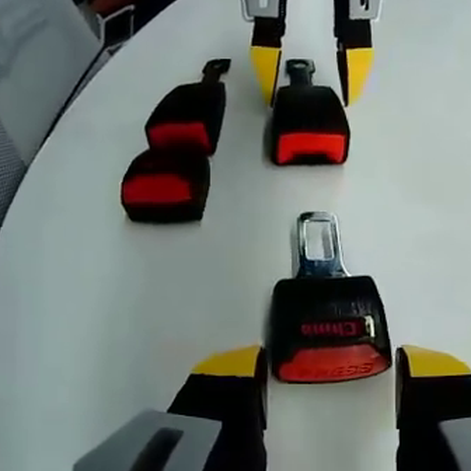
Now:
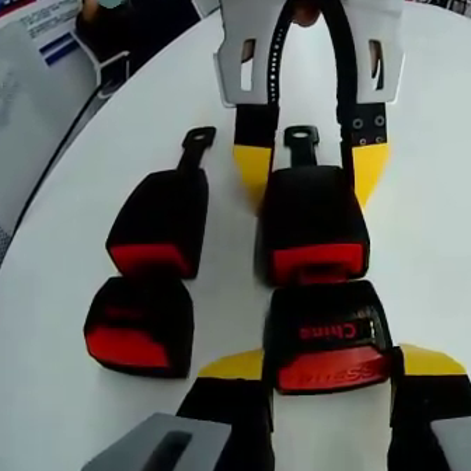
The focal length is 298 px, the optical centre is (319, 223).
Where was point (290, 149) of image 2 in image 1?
[291, 75]
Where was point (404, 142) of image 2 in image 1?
[387, 79]
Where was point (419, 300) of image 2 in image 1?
[386, 179]
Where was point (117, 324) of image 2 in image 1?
[152, 172]
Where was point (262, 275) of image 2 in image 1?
[269, 156]
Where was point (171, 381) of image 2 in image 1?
[189, 226]
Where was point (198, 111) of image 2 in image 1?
[214, 48]
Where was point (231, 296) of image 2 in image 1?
[241, 166]
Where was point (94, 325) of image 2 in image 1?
[133, 175]
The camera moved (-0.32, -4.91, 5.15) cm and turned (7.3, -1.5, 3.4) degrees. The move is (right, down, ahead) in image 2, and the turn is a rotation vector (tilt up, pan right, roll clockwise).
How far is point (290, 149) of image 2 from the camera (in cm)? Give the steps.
In image 1: (291, 75)
Lens distortion: too large to triangulate
Depth by eye ≈ 22.7 cm
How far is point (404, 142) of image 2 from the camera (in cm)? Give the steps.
In image 1: (387, 79)
Lens distortion: too large to triangulate
Depth by eye ≈ 25.4 cm
